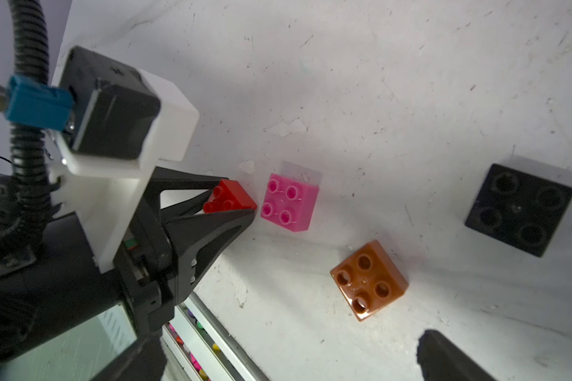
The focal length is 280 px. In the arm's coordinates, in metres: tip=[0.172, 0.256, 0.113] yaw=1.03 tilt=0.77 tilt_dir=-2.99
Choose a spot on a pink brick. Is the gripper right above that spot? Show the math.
Pink brick: at (289, 202)
Where the gripper would land: (357, 298)
Error right in the image: about -0.048 m
Error up in the image: about 0.052 m
Image right, in the arm's axes = (cos(yaw), sin(yaw)) = (cos(1.03), sin(1.03)) = (0.515, 0.857)
Image up, in the arm's axes = (-sin(yaw), cos(yaw)) = (-0.857, 0.515)
Move = error right * image right + error up * image up = -0.048 * (0.515, 0.857) + 0.052 * (-0.857, 0.515) = (-0.069, -0.014) m
New position = tip + move = (0.172, 0.256) + (-0.069, -0.014) = (0.103, 0.242) m
Distance to move = sqrt((-0.069)^2 + (-0.014)^2) = 0.070 m
Lined up (within 0.02 m)? 0.070 >= 0.02, so no
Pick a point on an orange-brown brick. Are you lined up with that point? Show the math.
Orange-brown brick: at (368, 279)
Where the gripper would land: (357, 298)
Error right in the image: about 0.006 m
Error up in the image: about 0.009 m
Image right, in the arm's axes = (cos(yaw), sin(yaw)) = (cos(1.03), sin(1.03)) = (0.515, 0.857)
Image up, in the arm's axes = (-sin(yaw), cos(yaw)) = (-0.857, 0.515)
Move = error right * image right + error up * image up = 0.006 * (0.515, 0.857) + 0.009 * (-0.857, 0.515) = (-0.005, 0.010) m
New position = tip + move = (0.172, 0.256) + (-0.005, 0.010) = (0.167, 0.266) m
Distance to move = sqrt((-0.005)^2 + 0.010^2) = 0.011 m
Lined up (within 0.02 m)? 0.011 < 0.02, so yes
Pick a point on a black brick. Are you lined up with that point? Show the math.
Black brick: at (518, 210)
Where the gripper would land: (357, 298)
Error right in the image: about 0.075 m
Error up in the image: about 0.046 m
Image right, in the arm's axes = (cos(yaw), sin(yaw)) = (cos(1.03), sin(1.03)) = (0.515, 0.857)
Image up, in the arm's axes = (-sin(yaw), cos(yaw)) = (-0.857, 0.515)
Move = error right * image right + error up * image up = 0.075 * (0.515, 0.857) + 0.046 * (-0.857, 0.515) = (-0.001, 0.088) m
New position = tip + move = (0.172, 0.256) + (-0.001, 0.088) = (0.171, 0.344) m
Distance to move = sqrt((-0.001)^2 + 0.088^2) = 0.088 m
Lined up (within 0.02 m)? 0.088 >= 0.02, so no
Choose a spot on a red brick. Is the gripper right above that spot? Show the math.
Red brick: at (229, 198)
Where the gripper would land: (357, 298)
Error right in the image: about -0.100 m
Error up in the image: about 0.056 m
Image right, in the arm's axes = (cos(yaw), sin(yaw)) = (cos(1.03), sin(1.03)) = (0.515, 0.857)
Image up, in the arm's axes = (-sin(yaw), cos(yaw)) = (-0.857, 0.515)
Move = error right * image right + error up * image up = -0.100 * (0.515, 0.857) + 0.056 * (-0.857, 0.515) = (-0.099, -0.057) m
New position = tip + move = (0.172, 0.256) + (-0.099, -0.057) = (0.073, 0.199) m
Distance to move = sqrt((-0.099)^2 + (-0.057)^2) = 0.114 m
Lined up (within 0.02 m)? 0.114 >= 0.02, so no
